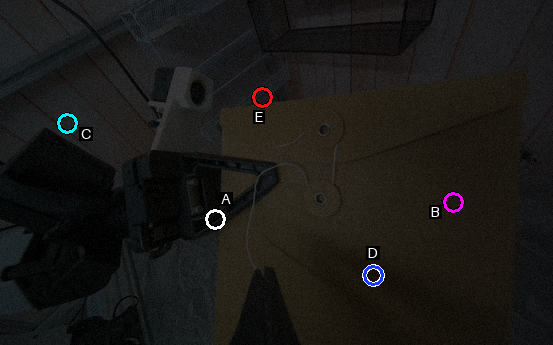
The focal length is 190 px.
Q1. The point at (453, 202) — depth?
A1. ~3.7 inches.

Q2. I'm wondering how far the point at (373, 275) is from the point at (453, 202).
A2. ~2.1 inches.

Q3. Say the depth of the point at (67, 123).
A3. ~17.1 inches.

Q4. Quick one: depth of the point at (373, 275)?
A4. ~4.4 inches.

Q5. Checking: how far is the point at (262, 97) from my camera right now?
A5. ~24.2 inches.

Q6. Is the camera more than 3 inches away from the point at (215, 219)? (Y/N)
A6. Y.

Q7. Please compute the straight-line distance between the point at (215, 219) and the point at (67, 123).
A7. ~20.3 inches.

